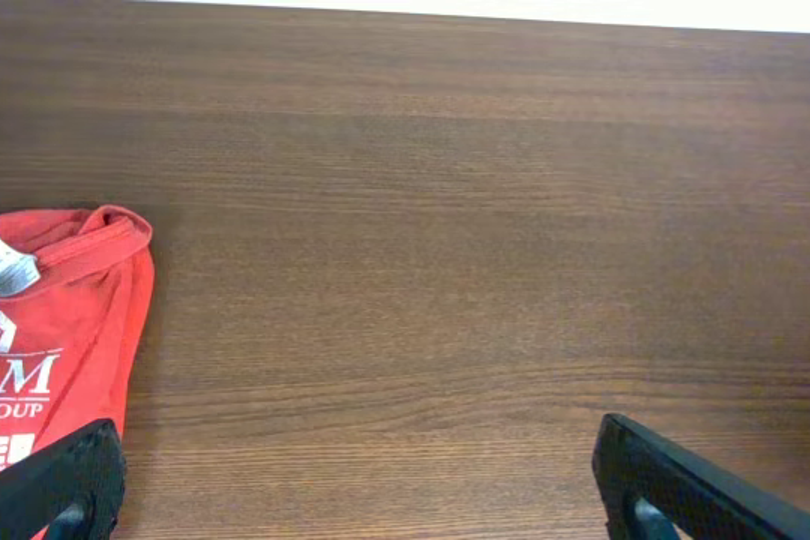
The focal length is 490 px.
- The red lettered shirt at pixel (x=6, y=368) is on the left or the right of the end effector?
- left
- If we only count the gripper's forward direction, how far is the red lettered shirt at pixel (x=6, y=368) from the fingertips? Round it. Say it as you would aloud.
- fifteen centimetres
